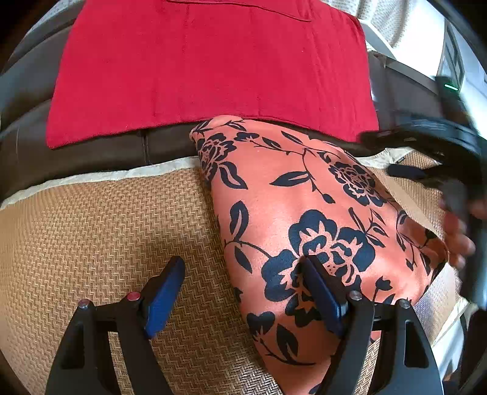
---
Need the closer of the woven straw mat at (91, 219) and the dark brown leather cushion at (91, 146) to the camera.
The woven straw mat
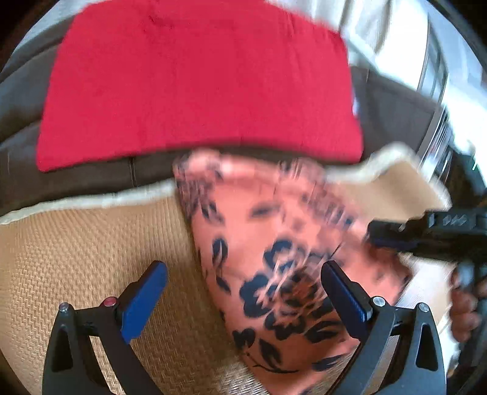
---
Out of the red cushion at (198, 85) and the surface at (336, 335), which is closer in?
The surface at (336, 335)
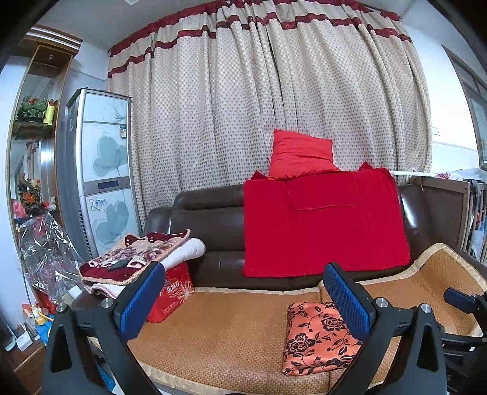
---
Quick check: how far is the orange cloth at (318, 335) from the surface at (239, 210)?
0.738 m
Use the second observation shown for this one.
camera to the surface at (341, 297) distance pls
0.080 m
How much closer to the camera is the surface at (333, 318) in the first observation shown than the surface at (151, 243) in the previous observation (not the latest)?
0.159 m
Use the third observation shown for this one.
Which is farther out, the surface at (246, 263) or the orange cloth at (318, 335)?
The surface at (246, 263)
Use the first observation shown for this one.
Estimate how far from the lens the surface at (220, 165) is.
0.150 m
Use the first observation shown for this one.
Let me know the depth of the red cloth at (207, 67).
0.260 m
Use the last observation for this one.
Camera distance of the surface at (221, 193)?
1.087 m
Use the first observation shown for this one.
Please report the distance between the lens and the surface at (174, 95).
0.263 m
